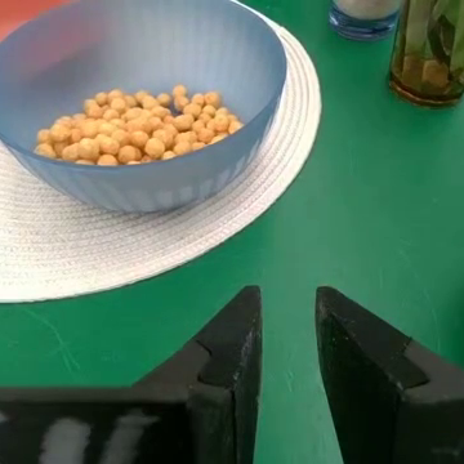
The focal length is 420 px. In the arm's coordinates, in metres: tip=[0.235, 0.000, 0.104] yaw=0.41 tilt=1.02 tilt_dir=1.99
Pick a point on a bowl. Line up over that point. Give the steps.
Bowl: pixel (132, 45)
Where the gripper would land: (269, 414)
Error right in the picture ≈ -0.096 m
Error up in the picture ≈ 0.239 m
Picture right, in the arm's axes = (cos(yaw), sin(yaw)) = (cos(0.41), sin(0.41)) = (0.917, 0.399)
Picture up, in the arm's axes = (-sin(yaw), cos(yaw)) = (-0.399, 0.917)
Move = error right × picture right + error up × picture up = -0.096 × (0.917, 0.399) + 0.239 × (-0.399, 0.917) = (-0.183, 0.181) m
Goal = tip + move = (0.235, 0.000) + (-0.183, 0.181) = (0.052, 0.181) m
Length of the move = √((-0.183)² + 0.181²) = 0.257 m
Lined up already (within 0.02 m)? 0.257 ≥ 0.02, so no
